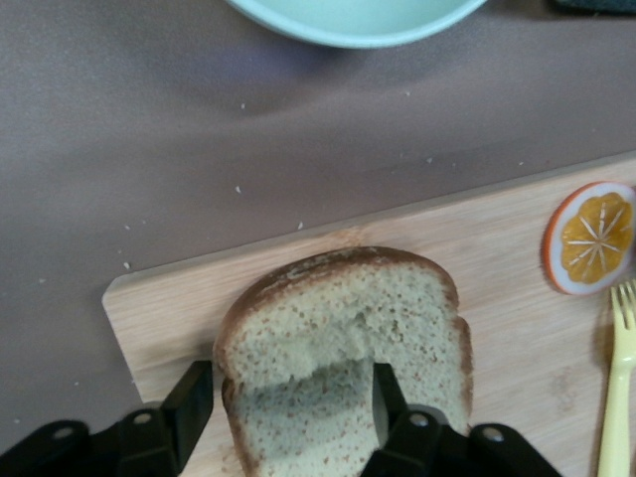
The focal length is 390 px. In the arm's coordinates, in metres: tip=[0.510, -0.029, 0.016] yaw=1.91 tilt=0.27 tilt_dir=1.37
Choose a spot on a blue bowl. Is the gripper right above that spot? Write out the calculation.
Blue bowl: at (345, 24)
Going straight down, the gripper lands at: (295, 380)
Offset right in the picture: about 0.016 m
Offset up in the picture: about 0.133 m
Picture right, in the arm's axes = (cos(yaw), sin(yaw)) = (cos(1.91), sin(1.91)) = (-0.333, 0.943)
Picture up, in the arm's axes = (-sin(yaw), cos(yaw)) = (-0.943, -0.333)
Move = offset right * picture right + offset up * picture up = 0.016 * (-0.333, 0.943) + 0.133 * (-0.943, -0.333) = (-0.131, -0.029) m
Target = tip + move = (0.510, -0.029) + (-0.131, -0.029) = (0.379, -0.058) m
Length of the move = sqrt((-0.131)^2 + (-0.029)^2) = 0.134 m
Lined up (within 0.02 m)? 0.134 >= 0.02, so no
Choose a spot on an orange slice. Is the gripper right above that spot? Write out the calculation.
Orange slice: at (588, 240)
Going straight down, the gripper lands at: (295, 380)
Offset right in the picture: about 0.148 m
Offset up in the picture: about 0.050 m
Picture right, in the arm's axes = (cos(yaw), sin(yaw)) = (cos(1.91), sin(1.91)) = (-0.333, 0.943)
Picture up, in the arm's axes = (-sin(yaw), cos(yaw)) = (-0.943, -0.333)
Move = offset right * picture right + offset up * picture up = 0.148 * (-0.333, 0.943) + 0.050 * (-0.943, -0.333) = (-0.096, 0.123) m
Target = tip + move = (0.510, -0.029) + (-0.096, 0.123) = (0.414, 0.094) m
Length of the move = sqrt((-0.096)^2 + 0.123^2) = 0.156 m
Lined up (within 0.02 m)? 0.156 >= 0.02, so no
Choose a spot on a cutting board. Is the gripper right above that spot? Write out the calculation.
Cutting board: at (542, 340)
Going straight down, the gripper lands at: (295, 380)
Offset right in the picture: about 0.135 m
Offset up in the picture: about -0.006 m, ignoring height (the point only appears above the landing spot because of the viewpoint)
Picture right, in the arm's axes = (cos(yaw), sin(yaw)) = (cos(1.91), sin(1.91)) = (-0.333, 0.943)
Picture up, in the arm's axes = (-sin(yaw), cos(yaw)) = (-0.943, -0.333)
Move = offset right * picture right + offset up * picture up = 0.135 * (-0.333, 0.943) + (-0.006) * (-0.943, -0.333) = (-0.039, 0.129) m
Target = tip + move = (0.510, -0.029) + (-0.039, 0.129) = (0.471, 0.100) m
Length of the move = sqrt((-0.039)^2 + 0.129^2) = 0.135 m
Lined up (within 0.02 m)? 0.135 >= 0.02, so no
